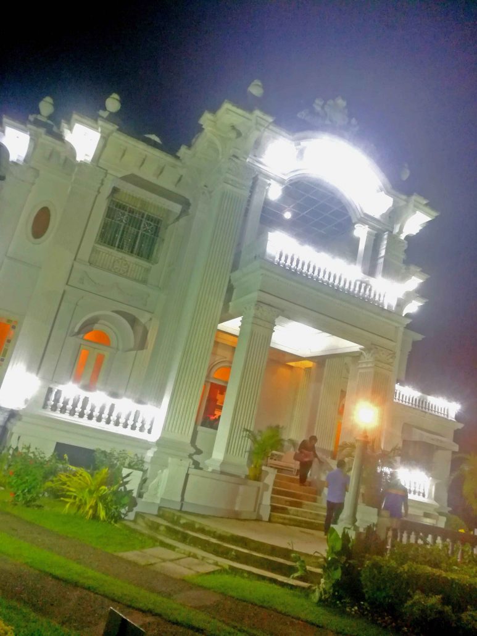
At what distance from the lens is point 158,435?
11.7 m

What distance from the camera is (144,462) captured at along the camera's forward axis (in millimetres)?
11336

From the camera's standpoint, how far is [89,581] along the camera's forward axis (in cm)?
563

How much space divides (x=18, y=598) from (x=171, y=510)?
529 cm

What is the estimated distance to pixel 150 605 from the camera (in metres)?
5.29

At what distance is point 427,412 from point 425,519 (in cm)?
701

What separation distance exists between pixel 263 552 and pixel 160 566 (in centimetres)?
176

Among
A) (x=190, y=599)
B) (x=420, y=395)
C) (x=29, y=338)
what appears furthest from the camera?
(x=420, y=395)

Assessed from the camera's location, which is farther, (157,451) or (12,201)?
(12,201)

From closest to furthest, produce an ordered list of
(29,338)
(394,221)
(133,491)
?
(133,491) < (29,338) < (394,221)

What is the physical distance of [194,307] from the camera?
40.5 ft

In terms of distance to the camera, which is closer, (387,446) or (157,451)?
(157,451)

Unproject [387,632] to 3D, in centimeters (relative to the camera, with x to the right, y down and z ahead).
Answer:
(179, 379, 584)

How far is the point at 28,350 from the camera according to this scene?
1295 centimetres

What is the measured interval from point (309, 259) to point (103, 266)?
6.11 metres

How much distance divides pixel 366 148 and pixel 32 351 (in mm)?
11688

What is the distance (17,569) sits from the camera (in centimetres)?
564

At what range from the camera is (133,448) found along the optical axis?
38.9 ft

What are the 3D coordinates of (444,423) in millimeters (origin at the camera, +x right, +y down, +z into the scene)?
(8791, 4487, 20703)

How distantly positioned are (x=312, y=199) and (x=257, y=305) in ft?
18.1

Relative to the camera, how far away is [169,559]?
763 centimetres

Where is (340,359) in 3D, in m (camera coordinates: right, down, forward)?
(3.39, 1.39, 16.14)

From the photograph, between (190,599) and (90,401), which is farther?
(90,401)
